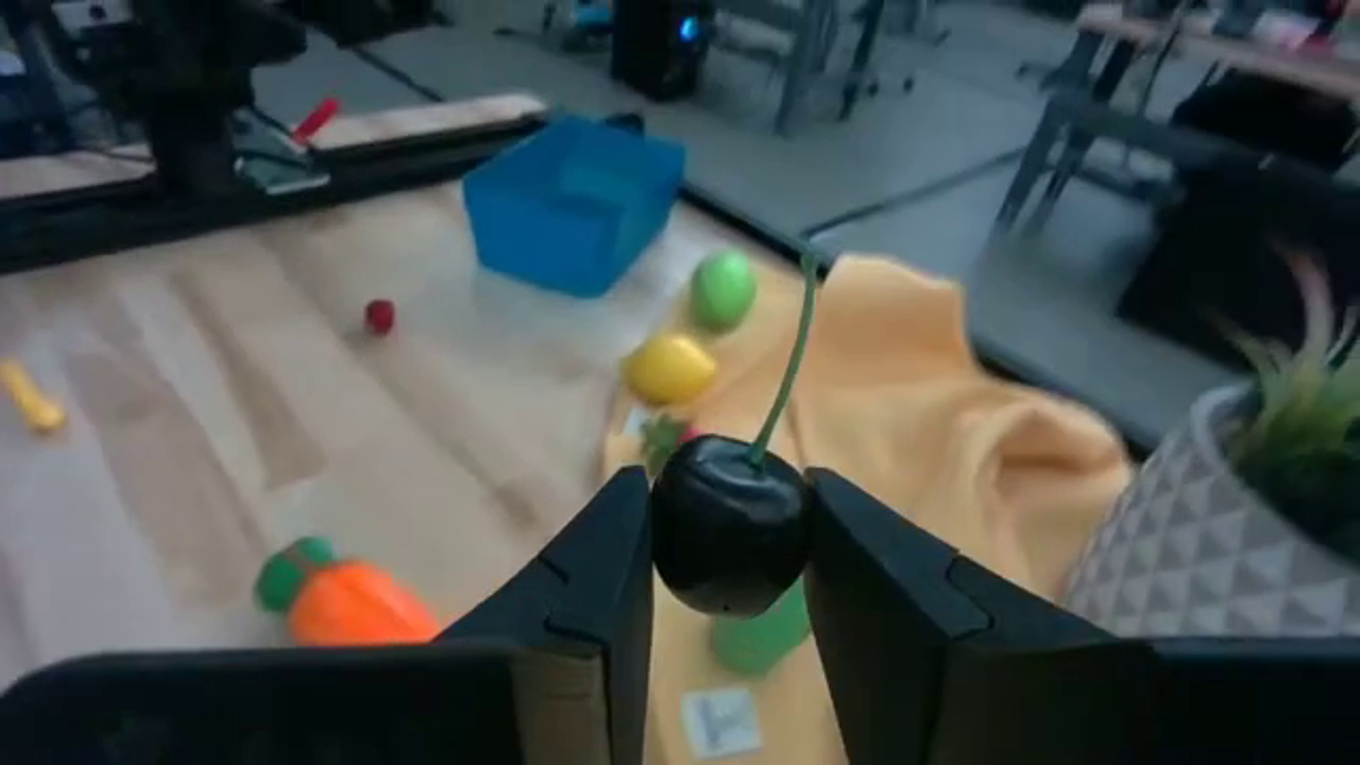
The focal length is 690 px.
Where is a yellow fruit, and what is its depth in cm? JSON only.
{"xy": [668, 368], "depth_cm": 42.6}
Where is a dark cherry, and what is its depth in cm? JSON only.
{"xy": [729, 519], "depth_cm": 9.4}
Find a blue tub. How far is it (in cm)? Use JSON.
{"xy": [602, 181], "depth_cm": 66.5}
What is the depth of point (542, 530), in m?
0.355
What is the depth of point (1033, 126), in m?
4.196
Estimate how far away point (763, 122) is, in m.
3.608
